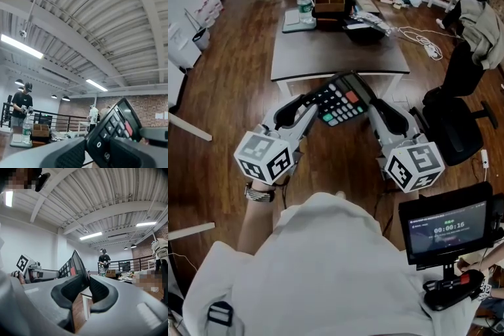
In terms of distance to the camera, which is greater: the calculator at pixel <119, 122> or the spot at pixel <152, 52>?
A. the calculator at pixel <119, 122>
B. the spot at pixel <152, 52>
B. the spot at pixel <152, 52>
how far is the spot at pixel <63, 77> from the calculator at pixel <119, 122> in real life
A. 7.88 meters
B. 2.14 meters
C. 1.11 meters
D. 4.10 meters
D. 4.10 meters
Does the camera see the spot at pixel <160, 92> from a shorter distance than the spot at pixel <130, 97>?
A. No
B. Yes
B. Yes
Depth reading at the spot at pixel <112, 104>?
A. 2.41 meters
B. 3.99 meters
B. 3.99 meters
Find the depth of the spot at pixel <80, 75>.
A. 4.04 meters
B. 8.36 meters
A. 4.04 meters
camera to the spot at pixel <63, 77> longer than camera to the spot at pixel <140, 136>?
A. Yes
B. No
A. Yes
how far is the spot at pixel <160, 92> from the spot at pixel <140, 136> in real life
A. 12.66 meters
B. 6.91 meters
C. 3.77 meters
C. 3.77 meters
